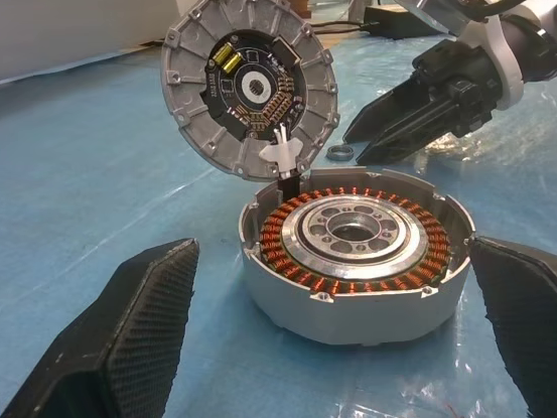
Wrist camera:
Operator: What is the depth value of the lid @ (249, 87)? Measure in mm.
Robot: 190 mm
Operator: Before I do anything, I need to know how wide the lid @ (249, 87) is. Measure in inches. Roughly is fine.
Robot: 3 in
